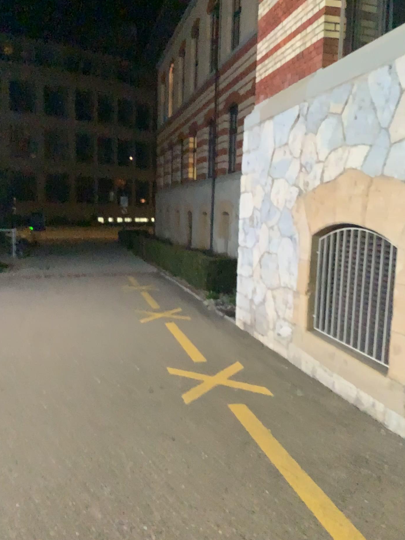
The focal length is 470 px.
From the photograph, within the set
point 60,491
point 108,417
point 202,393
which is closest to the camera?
point 60,491

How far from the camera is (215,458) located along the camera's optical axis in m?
3.04

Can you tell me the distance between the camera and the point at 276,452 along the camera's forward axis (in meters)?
3.10

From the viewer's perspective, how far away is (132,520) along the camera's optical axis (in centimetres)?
241

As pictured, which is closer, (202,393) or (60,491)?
(60,491)

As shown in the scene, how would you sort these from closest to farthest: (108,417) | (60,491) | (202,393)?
(60,491), (108,417), (202,393)

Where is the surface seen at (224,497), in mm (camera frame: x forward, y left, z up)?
(2599, -122, -1262)

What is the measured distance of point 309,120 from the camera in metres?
4.60

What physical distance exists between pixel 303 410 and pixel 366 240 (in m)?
1.50

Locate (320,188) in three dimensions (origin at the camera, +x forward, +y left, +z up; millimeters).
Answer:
(4435, -1120, 779)

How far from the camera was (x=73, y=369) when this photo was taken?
481 cm

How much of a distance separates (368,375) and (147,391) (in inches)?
74.7

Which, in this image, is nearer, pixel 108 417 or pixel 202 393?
pixel 108 417

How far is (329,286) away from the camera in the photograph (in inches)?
174

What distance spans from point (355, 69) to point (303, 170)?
1.14m

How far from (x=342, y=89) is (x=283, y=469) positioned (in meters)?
3.11

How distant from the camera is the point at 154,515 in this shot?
8.04 ft

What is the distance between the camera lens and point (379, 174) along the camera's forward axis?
3522mm

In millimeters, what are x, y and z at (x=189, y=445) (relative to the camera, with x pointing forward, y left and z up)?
(3223, 89, -1206)

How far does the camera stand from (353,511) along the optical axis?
97.7 inches

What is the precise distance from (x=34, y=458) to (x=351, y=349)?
2672 millimetres

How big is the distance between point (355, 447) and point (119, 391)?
2.08 metres
